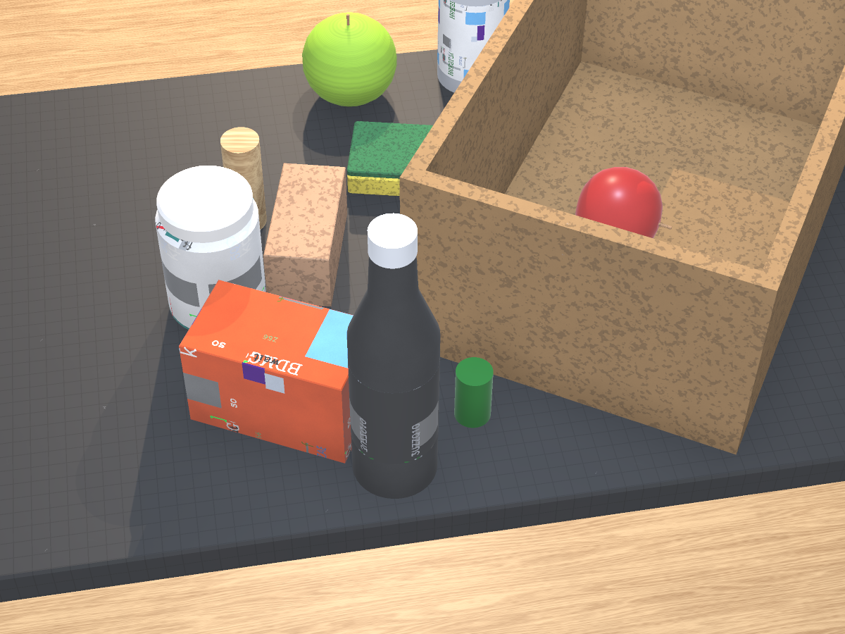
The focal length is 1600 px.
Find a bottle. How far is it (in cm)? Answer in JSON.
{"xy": [393, 368], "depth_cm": 100.1}
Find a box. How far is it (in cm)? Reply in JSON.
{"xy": [270, 370], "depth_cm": 107.5}
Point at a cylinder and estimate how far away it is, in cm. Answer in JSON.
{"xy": [473, 392], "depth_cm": 111.6}
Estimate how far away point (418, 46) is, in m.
2.531
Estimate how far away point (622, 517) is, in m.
1.927
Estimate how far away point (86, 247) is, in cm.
126.5
